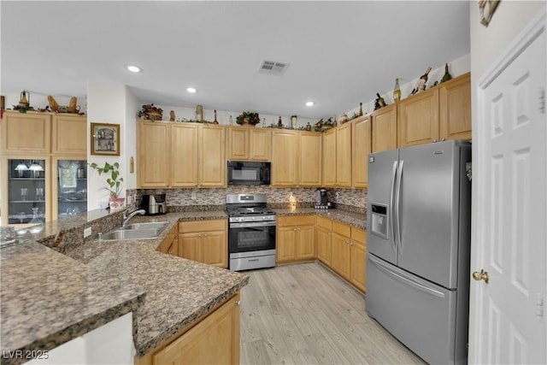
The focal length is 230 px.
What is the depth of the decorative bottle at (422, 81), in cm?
240.2
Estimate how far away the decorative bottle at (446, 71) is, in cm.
217.4
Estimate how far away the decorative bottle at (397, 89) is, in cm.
264.6
